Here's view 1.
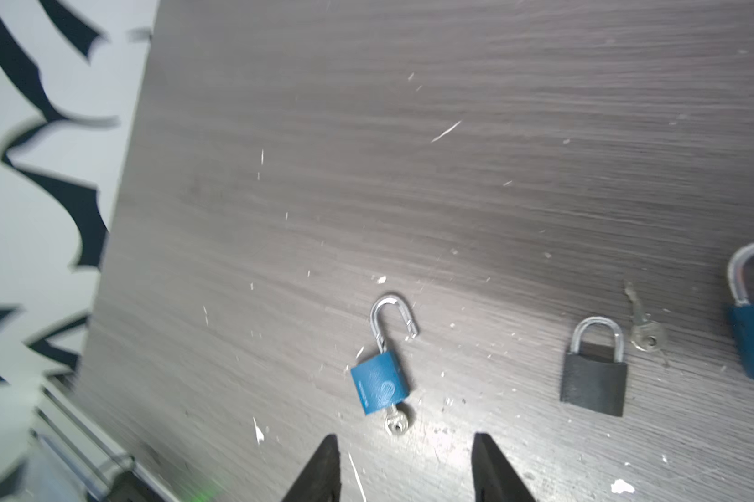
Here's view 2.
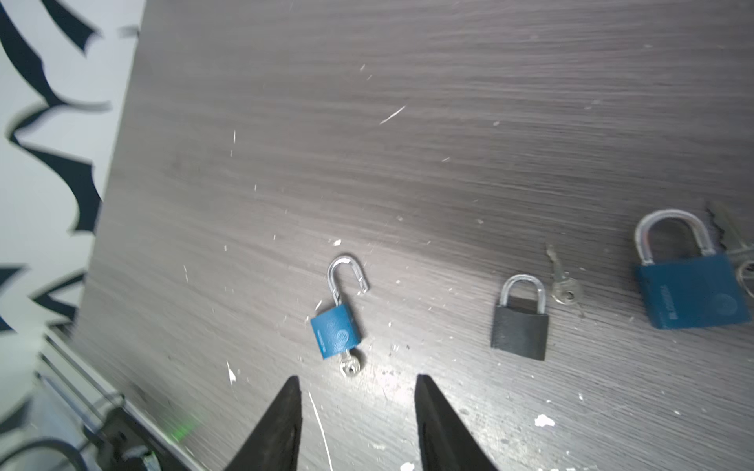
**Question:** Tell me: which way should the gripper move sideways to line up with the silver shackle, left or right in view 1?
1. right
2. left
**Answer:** 1

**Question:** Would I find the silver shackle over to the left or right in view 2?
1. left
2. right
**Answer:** 2

